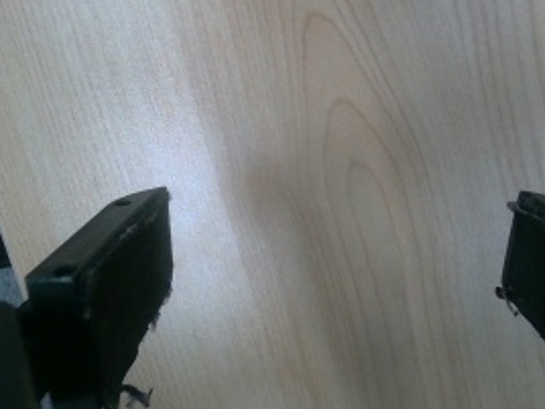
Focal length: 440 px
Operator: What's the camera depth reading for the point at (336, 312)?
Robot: 16 cm
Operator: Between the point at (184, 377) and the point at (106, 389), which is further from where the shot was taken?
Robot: the point at (184, 377)
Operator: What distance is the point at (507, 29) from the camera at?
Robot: 14 cm
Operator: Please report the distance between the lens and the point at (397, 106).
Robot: 15 cm
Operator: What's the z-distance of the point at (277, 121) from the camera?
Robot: 15 cm
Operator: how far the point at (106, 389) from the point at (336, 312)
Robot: 10 cm
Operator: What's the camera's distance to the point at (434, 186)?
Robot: 15 cm
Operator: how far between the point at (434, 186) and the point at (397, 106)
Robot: 3 cm
